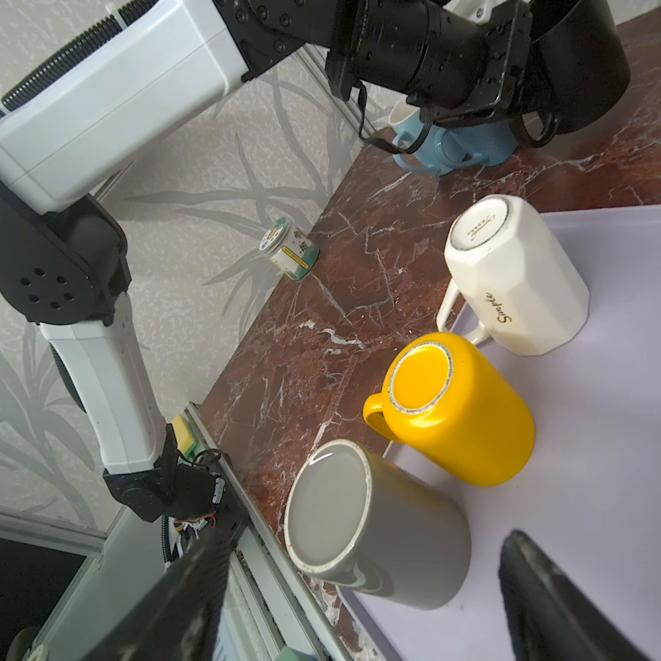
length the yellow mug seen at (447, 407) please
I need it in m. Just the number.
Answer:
0.119
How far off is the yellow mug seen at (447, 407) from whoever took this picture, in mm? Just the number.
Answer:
230
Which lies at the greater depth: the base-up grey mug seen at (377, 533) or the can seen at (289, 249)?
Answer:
can
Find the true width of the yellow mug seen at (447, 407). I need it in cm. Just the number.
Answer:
7.2
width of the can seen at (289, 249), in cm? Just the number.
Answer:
10.2
